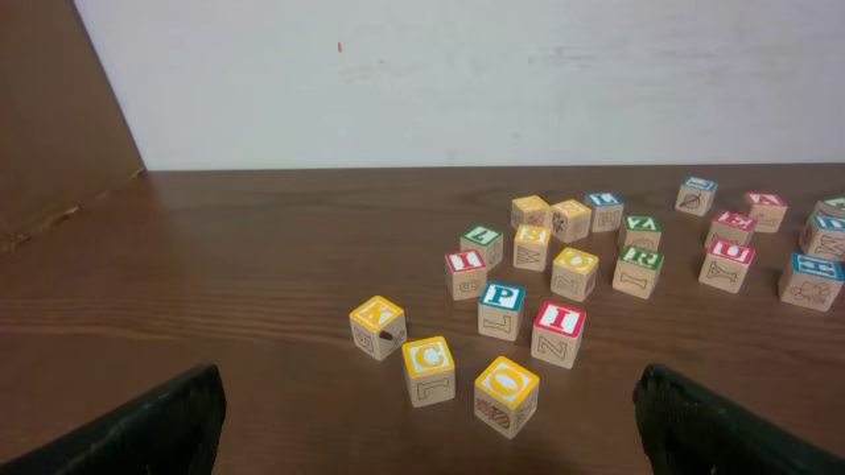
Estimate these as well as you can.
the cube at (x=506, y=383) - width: 4.0 centimeters
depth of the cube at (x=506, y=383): 25.7 centimeters
